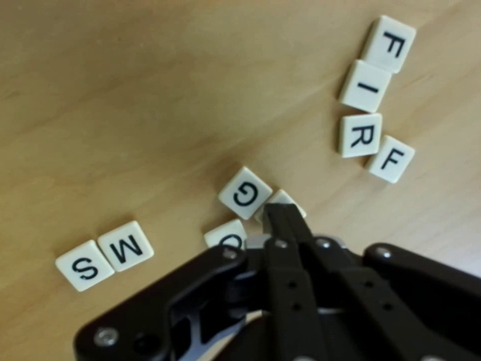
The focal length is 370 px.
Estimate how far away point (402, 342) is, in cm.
7.5
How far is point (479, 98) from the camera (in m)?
0.179
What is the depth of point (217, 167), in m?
0.161
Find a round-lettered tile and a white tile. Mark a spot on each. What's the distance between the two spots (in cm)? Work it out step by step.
Round-lettered tile: at (226, 233), depth ≈ 16.8 cm
White tile: at (287, 201), depth ≈ 17.1 cm
Offset across the image ≈ 3.2 cm
Depth offset = 17.1 - 16.8 = 0.3 cm
Distance = sqrt(offset across the image^2 + depth offset^2) = sqrt(3.2^2 + 0.3^2) = 3.2 cm
